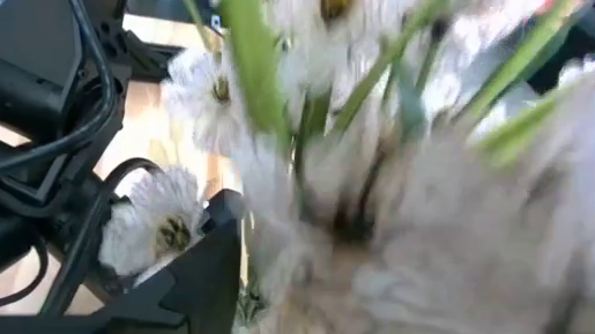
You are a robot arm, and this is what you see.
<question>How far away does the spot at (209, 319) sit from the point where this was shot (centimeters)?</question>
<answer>Maybe 6.8cm.</answer>
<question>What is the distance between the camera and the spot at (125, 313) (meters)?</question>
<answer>Approximately 0.056m.</answer>
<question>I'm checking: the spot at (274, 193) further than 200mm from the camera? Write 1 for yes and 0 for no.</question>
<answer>0</answer>
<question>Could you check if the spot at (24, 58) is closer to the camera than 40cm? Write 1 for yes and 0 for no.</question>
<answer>1</answer>
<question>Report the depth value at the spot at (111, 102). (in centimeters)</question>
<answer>The camera is 20.8cm from the spot at (111, 102).</answer>
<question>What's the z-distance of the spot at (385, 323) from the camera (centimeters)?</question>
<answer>Looks like 8.4cm.</answer>
